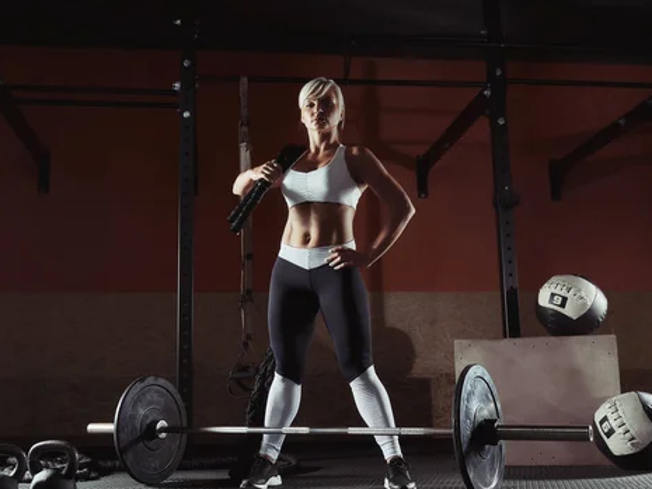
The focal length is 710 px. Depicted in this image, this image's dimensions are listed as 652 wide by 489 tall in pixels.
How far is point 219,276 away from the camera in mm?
4263

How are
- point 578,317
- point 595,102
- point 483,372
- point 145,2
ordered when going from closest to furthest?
1. point 483,372
2. point 578,317
3. point 145,2
4. point 595,102

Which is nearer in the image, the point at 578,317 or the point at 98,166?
the point at 578,317

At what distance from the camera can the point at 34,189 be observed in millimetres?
4239

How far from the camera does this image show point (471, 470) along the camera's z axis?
79.8 inches

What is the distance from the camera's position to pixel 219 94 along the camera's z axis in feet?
14.7

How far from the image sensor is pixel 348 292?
2412 mm

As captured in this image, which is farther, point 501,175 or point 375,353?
point 375,353

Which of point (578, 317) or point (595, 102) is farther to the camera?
point (595, 102)

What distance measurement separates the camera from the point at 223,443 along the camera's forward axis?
3.98 metres

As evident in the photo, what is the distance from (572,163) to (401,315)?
144 cm

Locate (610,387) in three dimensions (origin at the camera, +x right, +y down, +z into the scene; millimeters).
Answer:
(1206, 607, 3042)

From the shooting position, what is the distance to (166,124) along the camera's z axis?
4.42 meters

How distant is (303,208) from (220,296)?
1865 millimetres

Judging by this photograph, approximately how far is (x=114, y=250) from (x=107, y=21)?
1.33 metres

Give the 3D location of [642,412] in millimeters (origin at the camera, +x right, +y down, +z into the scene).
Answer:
(875, 465, 1985)

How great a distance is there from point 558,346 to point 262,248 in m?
1.89

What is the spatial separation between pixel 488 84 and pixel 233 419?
7.61 feet

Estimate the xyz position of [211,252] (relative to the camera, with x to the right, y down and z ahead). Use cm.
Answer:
(-70, 5, 428)

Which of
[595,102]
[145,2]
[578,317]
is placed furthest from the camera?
[595,102]

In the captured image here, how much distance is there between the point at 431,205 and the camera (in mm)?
4499

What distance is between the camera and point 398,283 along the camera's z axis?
4.38 meters

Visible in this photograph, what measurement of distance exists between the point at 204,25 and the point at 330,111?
6.13ft
